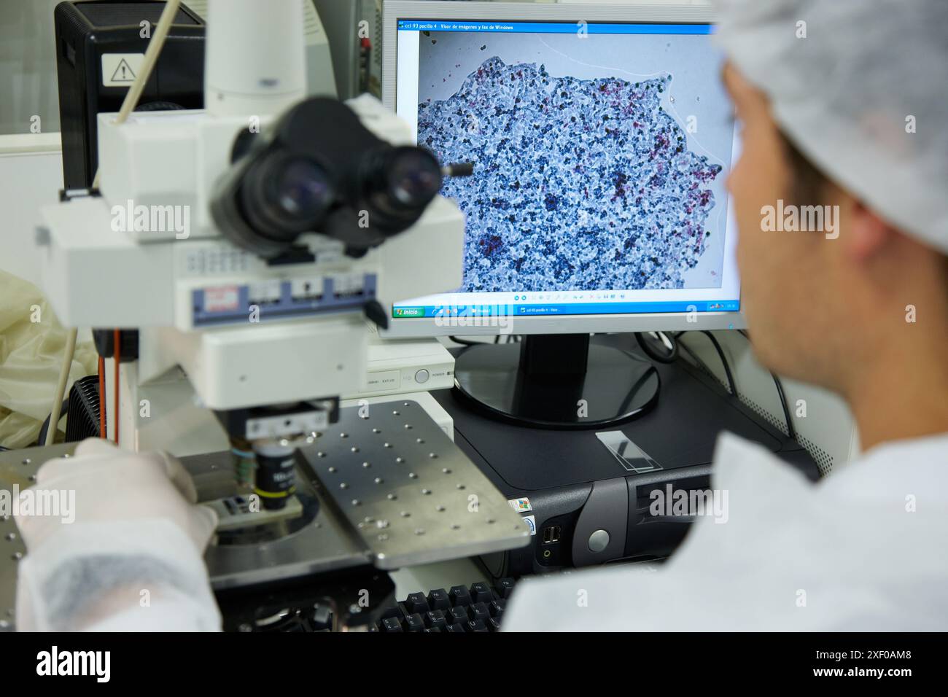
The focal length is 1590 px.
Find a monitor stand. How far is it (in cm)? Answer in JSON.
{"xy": [556, 381], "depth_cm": 167.9}
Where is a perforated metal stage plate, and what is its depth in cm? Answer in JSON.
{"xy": [410, 488], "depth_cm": 125.3}
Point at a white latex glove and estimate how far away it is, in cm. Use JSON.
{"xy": [116, 545], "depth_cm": 109.4}
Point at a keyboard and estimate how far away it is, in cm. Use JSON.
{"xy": [449, 609], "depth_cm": 140.2}
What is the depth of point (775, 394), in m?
1.670
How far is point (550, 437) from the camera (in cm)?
159.2
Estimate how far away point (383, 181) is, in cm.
105.6
